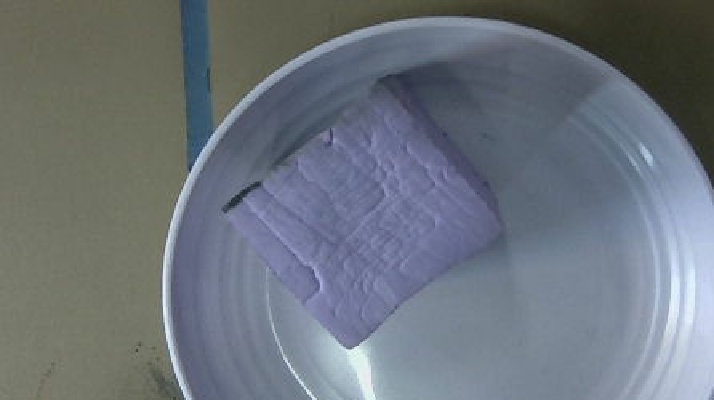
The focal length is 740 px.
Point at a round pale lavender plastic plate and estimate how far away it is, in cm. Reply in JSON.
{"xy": [652, 349], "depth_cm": 27.3}
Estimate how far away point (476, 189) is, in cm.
22.8
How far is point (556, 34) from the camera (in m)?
0.264
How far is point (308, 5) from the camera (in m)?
0.267
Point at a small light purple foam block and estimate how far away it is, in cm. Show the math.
Position in the image: (369, 228)
Edges: (309, 141), (424, 287)
Size in the image = sqrt((424 - 309)^2 + (287 - 141)^2) = 186 px
True size ≈ 5.6 cm
Distance = focal length * true size / size in the image = 740 * 5.6 / 186 = 22.3 cm
